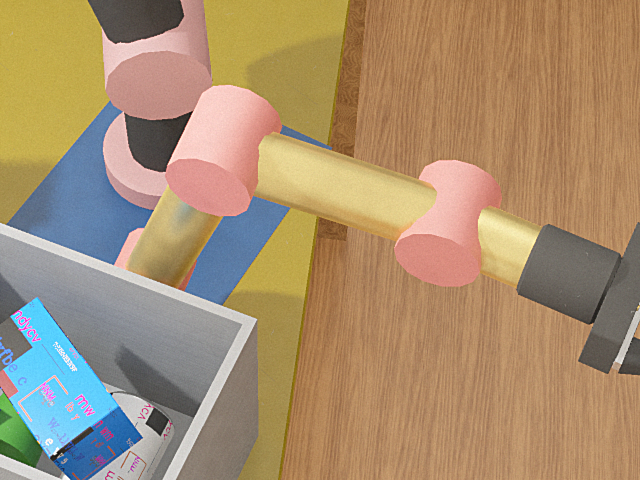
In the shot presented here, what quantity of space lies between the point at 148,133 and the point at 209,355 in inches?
11.60

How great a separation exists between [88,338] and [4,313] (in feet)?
0.304

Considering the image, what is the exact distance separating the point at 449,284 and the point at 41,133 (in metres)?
0.609

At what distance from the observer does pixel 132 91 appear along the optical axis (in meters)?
1.327

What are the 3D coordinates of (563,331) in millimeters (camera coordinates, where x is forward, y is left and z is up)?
(2461, -431, -162)

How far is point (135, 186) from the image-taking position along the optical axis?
57.34 inches

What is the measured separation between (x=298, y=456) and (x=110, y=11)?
3.948ft

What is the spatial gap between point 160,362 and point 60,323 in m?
0.103

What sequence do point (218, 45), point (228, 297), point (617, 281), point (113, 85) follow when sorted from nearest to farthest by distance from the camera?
point (617, 281)
point (113, 85)
point (228, 297)
point (218, 45)

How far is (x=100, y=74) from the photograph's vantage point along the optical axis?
158.5cm

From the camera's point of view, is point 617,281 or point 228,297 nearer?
point 617,281

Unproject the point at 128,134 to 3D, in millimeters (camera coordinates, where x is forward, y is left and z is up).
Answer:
(1454, 200, 110)

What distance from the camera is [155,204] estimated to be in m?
1.468

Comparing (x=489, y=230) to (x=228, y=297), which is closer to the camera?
(x=489, y=230)

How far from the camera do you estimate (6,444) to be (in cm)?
125.7

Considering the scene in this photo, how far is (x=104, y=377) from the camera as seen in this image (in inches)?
53.21

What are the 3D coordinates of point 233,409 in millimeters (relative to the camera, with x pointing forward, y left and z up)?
(1189, 74, -145)

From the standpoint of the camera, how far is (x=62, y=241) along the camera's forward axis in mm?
1456

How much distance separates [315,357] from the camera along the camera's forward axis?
2416 mm

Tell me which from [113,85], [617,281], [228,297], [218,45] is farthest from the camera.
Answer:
[218,45]

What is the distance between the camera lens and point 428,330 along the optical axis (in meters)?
2.453

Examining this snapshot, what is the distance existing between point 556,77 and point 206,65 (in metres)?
1.593
